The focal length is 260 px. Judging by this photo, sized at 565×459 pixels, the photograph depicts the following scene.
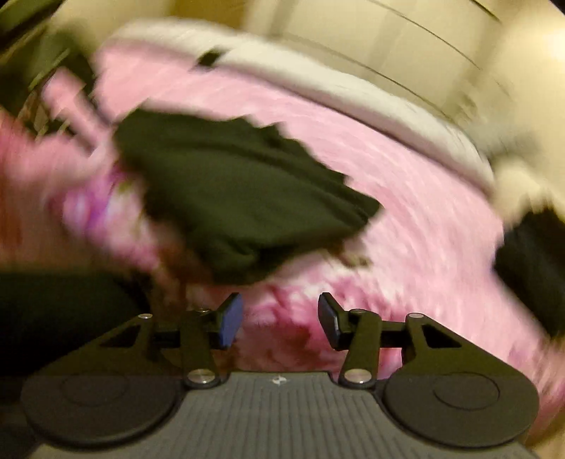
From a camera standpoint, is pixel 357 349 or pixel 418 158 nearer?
pixel 357 349

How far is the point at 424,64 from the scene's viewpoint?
168.3cm

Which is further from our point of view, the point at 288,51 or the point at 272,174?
the point at 288,51

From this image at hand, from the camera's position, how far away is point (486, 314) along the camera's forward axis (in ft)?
1.092

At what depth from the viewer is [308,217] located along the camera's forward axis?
0.250 metres

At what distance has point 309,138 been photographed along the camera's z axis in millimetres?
623

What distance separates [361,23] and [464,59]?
100.9 centimetres

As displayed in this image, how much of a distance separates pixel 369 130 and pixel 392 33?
157.7cm

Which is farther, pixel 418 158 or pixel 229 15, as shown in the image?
pixel 229 15

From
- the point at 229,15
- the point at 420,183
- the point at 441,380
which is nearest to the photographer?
the point at 441,380

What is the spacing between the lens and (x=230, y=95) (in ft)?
2.350

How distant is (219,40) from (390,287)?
119.6 centimetres

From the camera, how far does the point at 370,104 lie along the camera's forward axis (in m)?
0.905

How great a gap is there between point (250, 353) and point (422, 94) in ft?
8.281

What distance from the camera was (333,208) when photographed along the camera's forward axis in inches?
10.91

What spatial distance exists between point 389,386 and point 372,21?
2.481 meters

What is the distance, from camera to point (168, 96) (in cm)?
57.9

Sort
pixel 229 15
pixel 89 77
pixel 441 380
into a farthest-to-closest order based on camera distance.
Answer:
pixel 229 15, pixel 89 77, pixel 441 380

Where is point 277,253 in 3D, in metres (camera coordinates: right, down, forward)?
(0.000, 0.014, 0.227)

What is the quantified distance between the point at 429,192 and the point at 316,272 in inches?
23.39

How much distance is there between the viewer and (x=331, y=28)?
5.407ft

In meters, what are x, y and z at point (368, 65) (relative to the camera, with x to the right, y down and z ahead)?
(0.767, -1.451, 1.805)

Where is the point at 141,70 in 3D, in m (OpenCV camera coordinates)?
(-0.492, -0.602, 0.721)
